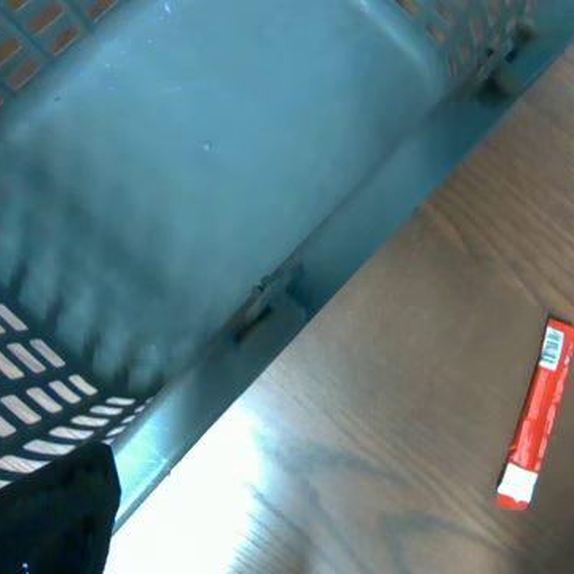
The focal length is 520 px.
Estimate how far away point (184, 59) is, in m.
0.42
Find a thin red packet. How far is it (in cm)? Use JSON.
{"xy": [531, 436], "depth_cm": 42.6}
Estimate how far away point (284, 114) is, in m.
0.42
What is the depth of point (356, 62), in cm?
43.2
